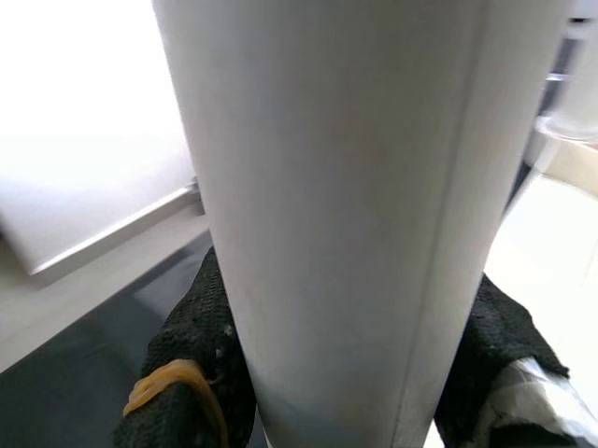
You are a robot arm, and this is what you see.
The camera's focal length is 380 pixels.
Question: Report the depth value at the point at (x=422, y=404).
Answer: 6.0 centimeters

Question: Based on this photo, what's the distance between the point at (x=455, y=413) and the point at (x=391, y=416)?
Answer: 1.2 centimeters

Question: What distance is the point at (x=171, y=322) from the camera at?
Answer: 6.2 centimeters

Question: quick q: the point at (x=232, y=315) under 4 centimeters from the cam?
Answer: No

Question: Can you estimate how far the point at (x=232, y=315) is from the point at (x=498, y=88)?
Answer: 4.9 centimeters

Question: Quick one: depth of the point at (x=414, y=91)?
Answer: 4.3 centimeters

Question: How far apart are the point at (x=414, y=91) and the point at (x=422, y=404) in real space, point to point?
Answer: 4.8 centimeters

